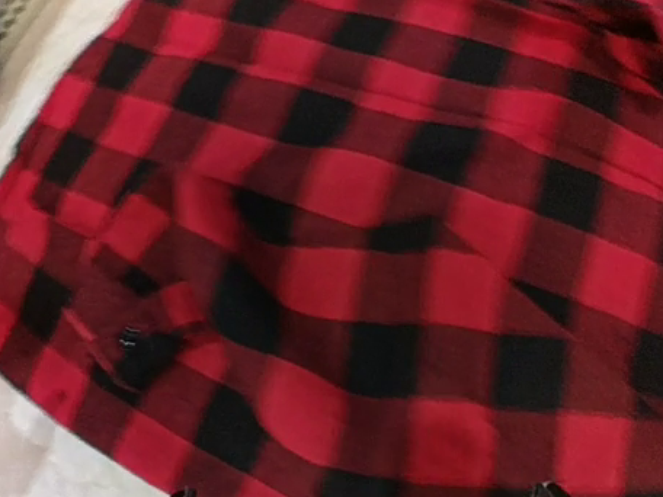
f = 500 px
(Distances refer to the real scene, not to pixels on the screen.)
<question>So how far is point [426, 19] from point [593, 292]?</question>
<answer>Around 20.6 centimeters.</answer>
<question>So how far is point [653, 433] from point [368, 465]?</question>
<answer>Around 14.9 centimeters.</answer>
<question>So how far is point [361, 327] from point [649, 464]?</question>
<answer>Around 17.0 centimeters.</answer>
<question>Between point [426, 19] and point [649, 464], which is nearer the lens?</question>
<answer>Point [649, 464].</answer>
